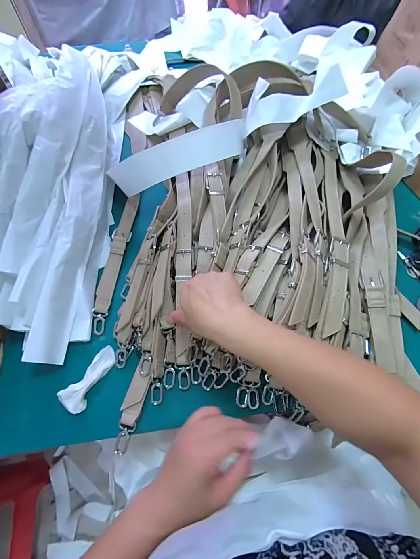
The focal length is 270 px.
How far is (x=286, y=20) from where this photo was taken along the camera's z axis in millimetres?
812

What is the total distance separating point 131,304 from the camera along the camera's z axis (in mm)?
421

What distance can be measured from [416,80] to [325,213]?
38.7 centimetres

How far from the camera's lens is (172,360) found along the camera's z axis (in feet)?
1.336

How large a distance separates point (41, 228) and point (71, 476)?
99.2 cm

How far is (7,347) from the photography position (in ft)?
1.422

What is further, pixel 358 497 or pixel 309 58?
pixel 309 58

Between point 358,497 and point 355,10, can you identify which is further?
point 355,10

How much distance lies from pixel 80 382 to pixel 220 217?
343 millimetres

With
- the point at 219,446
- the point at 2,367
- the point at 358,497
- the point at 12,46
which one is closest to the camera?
the point at 219,446

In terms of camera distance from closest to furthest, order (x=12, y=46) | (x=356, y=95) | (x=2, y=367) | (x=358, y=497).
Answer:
1. (x=358, y=497)
2. (x=2, y=367)
3. (x=356, y=95)
4. (x=12, y=46)

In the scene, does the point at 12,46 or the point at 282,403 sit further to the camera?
the point at 12,46

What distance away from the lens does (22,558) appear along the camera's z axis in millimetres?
798

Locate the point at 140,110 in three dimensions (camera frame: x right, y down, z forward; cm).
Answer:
(-19.0, -46.3, 73.8)

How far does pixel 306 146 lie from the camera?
0.561 metres

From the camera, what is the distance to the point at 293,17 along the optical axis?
0.800 metres

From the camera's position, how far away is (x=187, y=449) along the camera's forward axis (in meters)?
0.271

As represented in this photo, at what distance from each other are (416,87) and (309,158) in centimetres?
28.8

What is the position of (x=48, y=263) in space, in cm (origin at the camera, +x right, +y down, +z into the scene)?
(-25.4, -2.5, 42.5)

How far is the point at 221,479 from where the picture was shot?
26.3 cm

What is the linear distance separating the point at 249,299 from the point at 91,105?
0.525 m

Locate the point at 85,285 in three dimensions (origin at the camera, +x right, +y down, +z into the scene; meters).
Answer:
(-0.212, 0.010, 0.459)

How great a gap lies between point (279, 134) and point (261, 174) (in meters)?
0.093
